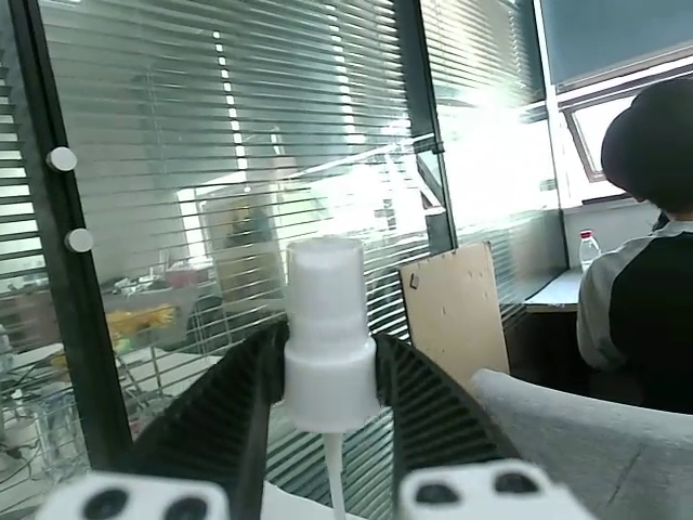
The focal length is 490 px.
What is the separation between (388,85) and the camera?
3.633 ft

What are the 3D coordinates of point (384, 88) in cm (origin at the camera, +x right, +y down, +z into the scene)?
(6.7, -38.7, 110.0)

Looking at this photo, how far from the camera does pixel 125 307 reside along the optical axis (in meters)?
0.655

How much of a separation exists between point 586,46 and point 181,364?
190.0 cm

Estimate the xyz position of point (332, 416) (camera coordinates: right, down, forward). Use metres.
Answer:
(-0.005, 0.039, 0.121)

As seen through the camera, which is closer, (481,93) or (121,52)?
(121,52)

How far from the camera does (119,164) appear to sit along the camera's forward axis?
0.638 m

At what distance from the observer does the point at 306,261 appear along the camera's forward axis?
117 mm

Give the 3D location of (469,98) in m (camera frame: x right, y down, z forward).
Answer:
(0.330, -0.469, 1.413)

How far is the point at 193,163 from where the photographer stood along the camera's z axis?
0.720m

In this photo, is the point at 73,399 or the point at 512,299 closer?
the point at 73,399

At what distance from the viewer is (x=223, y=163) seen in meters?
0.764

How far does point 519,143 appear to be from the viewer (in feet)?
5.446

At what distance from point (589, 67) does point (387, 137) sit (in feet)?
4.068

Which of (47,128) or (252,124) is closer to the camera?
(47,128)

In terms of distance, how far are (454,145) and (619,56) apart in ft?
3.192

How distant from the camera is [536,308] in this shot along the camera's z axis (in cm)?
163.7

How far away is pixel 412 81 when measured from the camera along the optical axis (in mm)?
1182

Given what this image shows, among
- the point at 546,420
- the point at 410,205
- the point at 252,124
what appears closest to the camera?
the point at 546,420

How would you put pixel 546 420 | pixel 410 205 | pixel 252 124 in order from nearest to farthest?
pixel 546 420 → pixel 252 124 → pixel 410 205

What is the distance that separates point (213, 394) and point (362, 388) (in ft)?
0.124

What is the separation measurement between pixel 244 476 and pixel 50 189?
22.05 inches
